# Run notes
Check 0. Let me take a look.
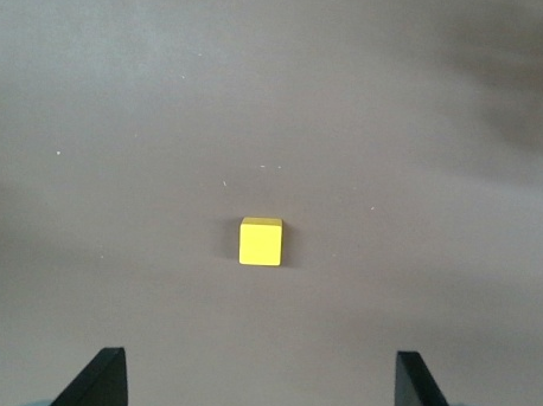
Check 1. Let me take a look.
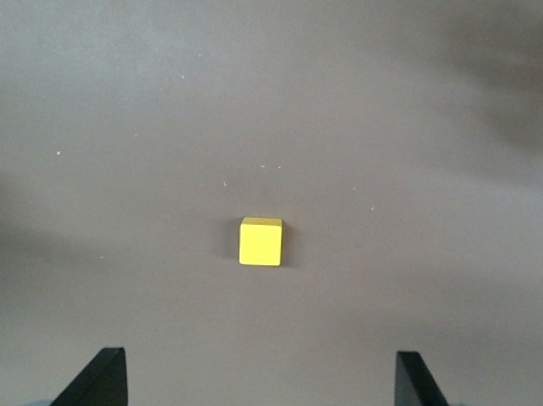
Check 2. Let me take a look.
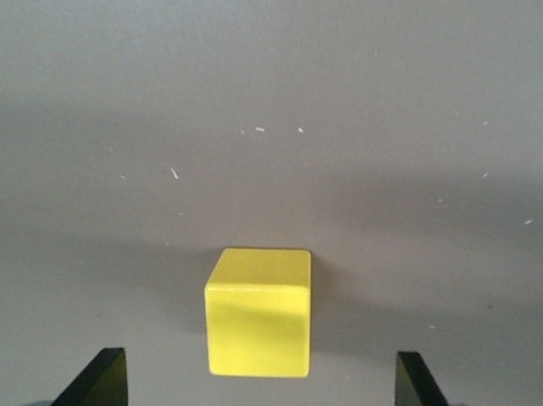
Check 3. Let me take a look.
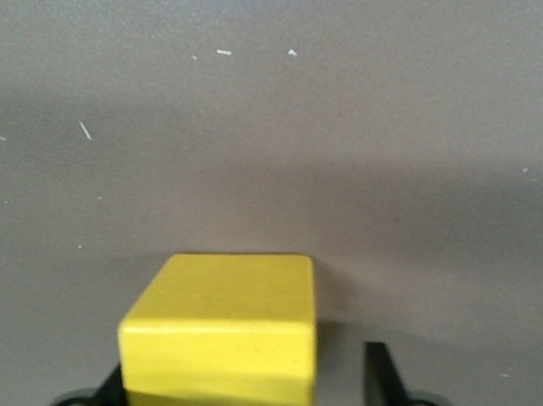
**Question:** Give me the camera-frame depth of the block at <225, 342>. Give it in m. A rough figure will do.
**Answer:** 0.12 m or so.

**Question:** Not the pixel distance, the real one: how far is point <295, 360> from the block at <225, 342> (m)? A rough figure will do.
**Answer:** About 0.02 m, straight-line.

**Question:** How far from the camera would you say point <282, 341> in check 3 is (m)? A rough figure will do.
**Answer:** Close to 0.12 m.

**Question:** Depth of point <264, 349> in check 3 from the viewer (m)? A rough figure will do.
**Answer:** Close to 0.12 m.

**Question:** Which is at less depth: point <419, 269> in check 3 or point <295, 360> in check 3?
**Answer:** Point <295, 360> in check 3.

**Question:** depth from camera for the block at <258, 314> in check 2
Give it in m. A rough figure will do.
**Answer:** It's 0.22 m away.

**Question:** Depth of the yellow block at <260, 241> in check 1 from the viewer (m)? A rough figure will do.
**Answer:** Close to 0.56 m.

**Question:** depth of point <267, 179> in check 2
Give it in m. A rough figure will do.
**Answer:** 0.25 m from the camera.

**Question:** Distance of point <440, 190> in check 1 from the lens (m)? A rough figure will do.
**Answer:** 0.58 m or so.

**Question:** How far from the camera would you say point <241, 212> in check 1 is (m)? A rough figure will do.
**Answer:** Maybe 0.60 m.

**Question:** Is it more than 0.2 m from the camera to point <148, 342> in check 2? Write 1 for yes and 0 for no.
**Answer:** 1

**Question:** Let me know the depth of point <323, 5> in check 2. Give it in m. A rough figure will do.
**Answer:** Depth: 0.22 m.

